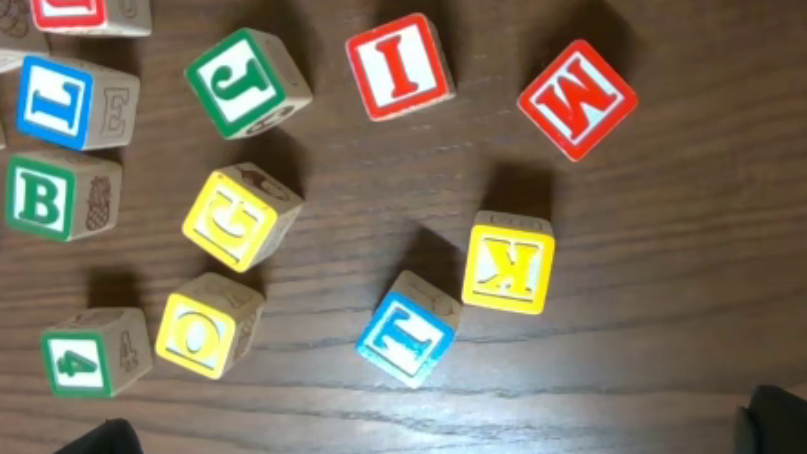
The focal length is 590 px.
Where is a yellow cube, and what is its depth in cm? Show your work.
Location: (246, 207)
Edges: (213, 255), (268, 176)
Apparent size = √((268 − 213)² + (255 − 176)²) = 96 px
Real size ≈ 3.8 cm
Distance from the camera = focal length × real size / apparent size = 590 × 3.8 / 96 = 23.4 cm
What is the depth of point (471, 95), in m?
0.231
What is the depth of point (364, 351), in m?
0.229
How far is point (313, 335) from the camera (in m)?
0.264
